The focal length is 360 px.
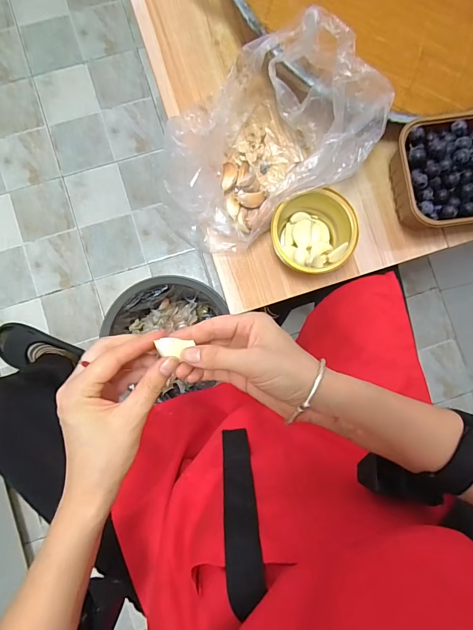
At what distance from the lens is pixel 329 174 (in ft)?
1.299

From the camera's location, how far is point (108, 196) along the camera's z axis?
99.3 cm

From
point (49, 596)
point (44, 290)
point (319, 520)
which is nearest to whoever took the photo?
point (49, 596)

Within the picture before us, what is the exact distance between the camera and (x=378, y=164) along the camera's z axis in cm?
47.1

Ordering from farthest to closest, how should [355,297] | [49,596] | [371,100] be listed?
[355,297] > [371,100] > [49,596]

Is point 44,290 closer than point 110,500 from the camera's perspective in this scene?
No

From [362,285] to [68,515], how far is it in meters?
0.391

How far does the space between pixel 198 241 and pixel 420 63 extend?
1.095 ft

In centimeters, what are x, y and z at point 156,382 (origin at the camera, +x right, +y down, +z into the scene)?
(-5.8, 4.9, 26.2)

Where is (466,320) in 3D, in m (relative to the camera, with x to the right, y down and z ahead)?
(0.580, 0.015, 0.909)

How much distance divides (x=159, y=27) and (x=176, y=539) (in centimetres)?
61.5

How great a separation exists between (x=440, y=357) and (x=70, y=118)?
121.7 centimetres

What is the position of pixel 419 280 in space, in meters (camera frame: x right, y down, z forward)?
(0.506, -0.095, 0.998)

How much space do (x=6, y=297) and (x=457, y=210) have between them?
3.399 ft

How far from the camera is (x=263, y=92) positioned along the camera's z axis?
1.556 ft

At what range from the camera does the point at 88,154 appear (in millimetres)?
1003

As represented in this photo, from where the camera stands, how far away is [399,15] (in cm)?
42.2

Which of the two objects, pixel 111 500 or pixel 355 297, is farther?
pixel 355 297

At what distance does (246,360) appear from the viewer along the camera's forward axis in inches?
10.08

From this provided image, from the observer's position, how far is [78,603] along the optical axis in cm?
25.4

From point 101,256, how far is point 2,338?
1.073 ft

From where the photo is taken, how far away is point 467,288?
0.870 meters

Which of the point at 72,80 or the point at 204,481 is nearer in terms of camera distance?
the point at 204,481
